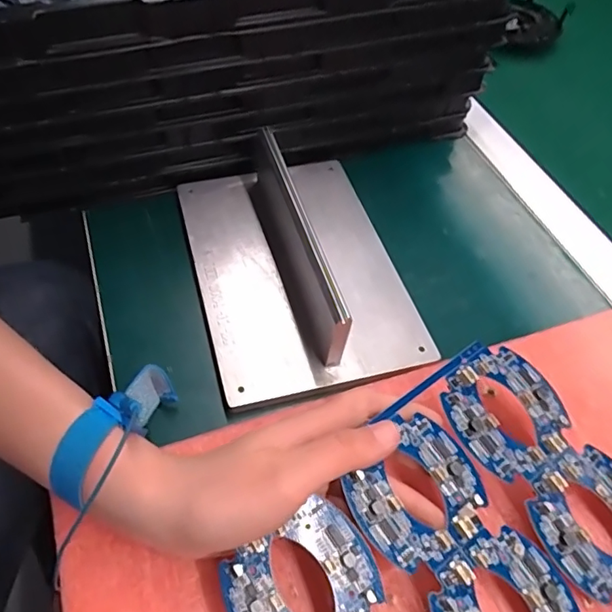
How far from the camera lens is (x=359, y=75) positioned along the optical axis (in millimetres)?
408

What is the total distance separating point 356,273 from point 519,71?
0.415 meters

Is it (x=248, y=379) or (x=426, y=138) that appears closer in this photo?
(x=248, y=379)

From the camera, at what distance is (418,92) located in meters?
0.449

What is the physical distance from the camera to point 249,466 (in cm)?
21.4

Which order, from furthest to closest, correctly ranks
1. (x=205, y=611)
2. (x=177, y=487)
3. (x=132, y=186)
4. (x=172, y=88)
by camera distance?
1. (x=132, y=186)
2. (x=172, y=88)
3. (x=205, y=611)
4. (x=177, y=487)

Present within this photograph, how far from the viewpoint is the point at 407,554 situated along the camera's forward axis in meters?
0.249

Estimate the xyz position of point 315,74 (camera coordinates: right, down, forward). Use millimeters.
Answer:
(5, -175, 387)

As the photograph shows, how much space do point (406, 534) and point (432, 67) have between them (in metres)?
0.359

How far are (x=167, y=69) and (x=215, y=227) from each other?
119 millimetres

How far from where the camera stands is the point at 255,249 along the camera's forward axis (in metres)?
0.384

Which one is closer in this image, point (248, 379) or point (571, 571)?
point (571, 571)

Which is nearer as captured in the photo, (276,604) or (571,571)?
(276,604)

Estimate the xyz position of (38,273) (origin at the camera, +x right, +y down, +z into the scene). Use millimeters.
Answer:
(-187, -23, 339)

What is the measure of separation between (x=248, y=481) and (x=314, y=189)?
284mm

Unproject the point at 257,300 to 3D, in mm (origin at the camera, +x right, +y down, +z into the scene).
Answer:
(-35, -4, 356)

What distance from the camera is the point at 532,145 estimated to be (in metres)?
0.722

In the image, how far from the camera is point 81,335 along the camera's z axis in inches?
13.23

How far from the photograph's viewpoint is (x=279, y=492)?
211mm

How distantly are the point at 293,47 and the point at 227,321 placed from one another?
0.662ft

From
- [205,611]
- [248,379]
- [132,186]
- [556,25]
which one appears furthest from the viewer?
[556,25]

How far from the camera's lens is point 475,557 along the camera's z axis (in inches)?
10.04

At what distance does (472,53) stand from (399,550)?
0.386 metres
